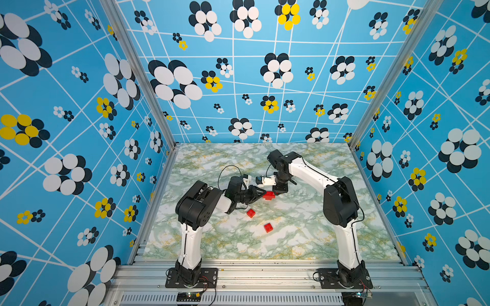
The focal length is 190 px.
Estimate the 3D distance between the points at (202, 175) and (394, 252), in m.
0.990
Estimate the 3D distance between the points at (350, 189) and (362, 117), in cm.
73.3
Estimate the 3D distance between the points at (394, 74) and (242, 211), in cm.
96.9
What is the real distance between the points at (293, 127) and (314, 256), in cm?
72.6
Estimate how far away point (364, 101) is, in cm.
102.5
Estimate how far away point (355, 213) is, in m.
0.578
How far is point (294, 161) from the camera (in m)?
0.695
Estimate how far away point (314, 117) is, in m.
1.116
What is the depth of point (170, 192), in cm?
100.7
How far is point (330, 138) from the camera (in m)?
1.237
